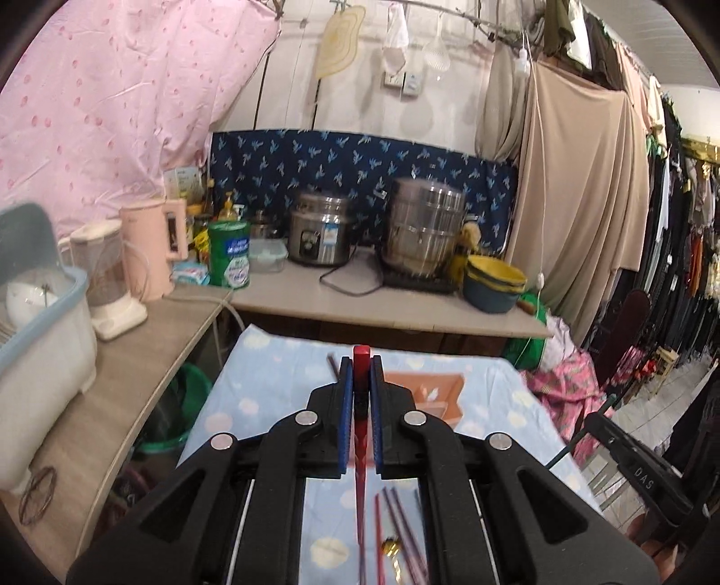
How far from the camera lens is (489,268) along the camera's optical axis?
3.222ft

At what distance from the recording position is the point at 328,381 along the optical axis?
20.38 inches

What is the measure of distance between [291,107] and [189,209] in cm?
66.0

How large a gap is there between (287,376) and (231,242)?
40.0 cm

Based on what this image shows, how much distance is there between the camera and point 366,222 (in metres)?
1.238

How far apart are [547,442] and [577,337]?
0.990m

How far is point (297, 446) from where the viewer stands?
67mm

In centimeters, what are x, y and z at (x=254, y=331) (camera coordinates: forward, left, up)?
(62.0, 25.4, -9.3)

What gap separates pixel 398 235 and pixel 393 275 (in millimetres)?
136

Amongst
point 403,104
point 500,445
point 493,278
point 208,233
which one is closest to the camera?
point 500,445

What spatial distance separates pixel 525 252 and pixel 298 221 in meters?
1.019

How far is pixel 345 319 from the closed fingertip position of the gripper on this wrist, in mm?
600

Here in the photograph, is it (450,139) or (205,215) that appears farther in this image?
(450,139)

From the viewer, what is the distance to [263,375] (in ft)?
1.611

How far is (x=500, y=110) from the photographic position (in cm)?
99.3

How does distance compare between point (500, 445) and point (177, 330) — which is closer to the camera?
point (500, 445)

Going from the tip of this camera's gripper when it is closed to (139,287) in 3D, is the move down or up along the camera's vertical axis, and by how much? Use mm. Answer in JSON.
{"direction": "up", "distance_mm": 47}

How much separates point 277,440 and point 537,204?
1.347m

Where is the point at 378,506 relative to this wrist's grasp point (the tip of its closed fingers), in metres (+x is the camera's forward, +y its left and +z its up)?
(0.165, -0.025, -0.260)

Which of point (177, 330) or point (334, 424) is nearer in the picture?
point (334, 424)

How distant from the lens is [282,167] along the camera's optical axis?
1.097 m

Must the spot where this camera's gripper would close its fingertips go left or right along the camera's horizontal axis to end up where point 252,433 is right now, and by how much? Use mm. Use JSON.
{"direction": "left", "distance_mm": 168}

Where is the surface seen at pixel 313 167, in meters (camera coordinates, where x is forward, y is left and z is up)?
(1.100, 0.205, 0.540)

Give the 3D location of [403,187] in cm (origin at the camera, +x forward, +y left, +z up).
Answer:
(85.9, -14.0, 34.4)

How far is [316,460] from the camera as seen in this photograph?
66 mm

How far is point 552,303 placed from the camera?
49.51 inches

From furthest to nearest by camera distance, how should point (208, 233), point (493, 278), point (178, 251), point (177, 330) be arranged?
point (493, 278)
point (208, 233)
point (178, 251)
point (177, 330)
